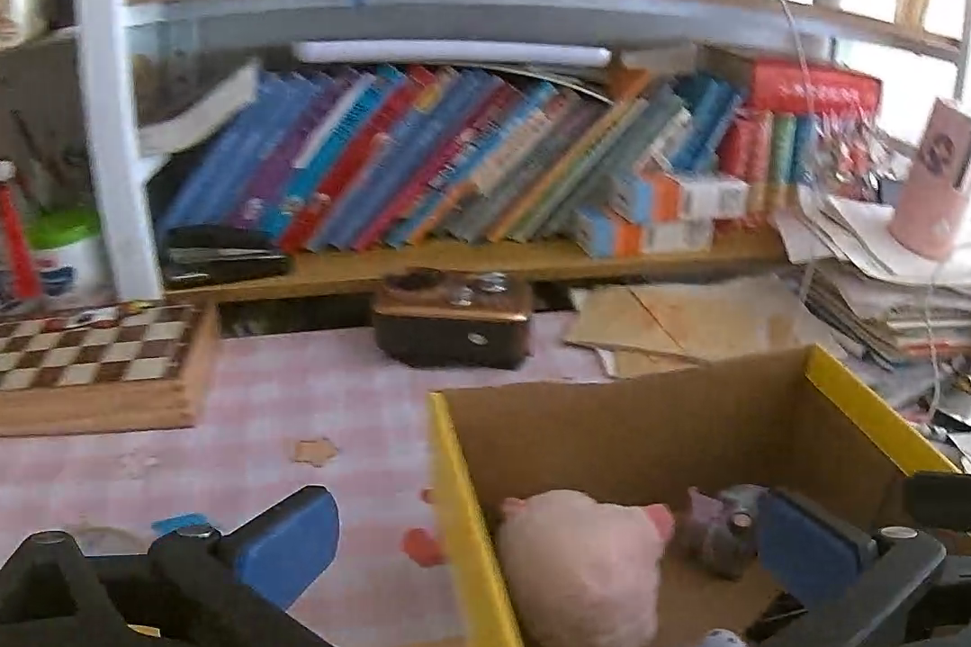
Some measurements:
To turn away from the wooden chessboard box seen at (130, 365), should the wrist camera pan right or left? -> right
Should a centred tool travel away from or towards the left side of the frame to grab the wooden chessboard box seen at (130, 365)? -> towards
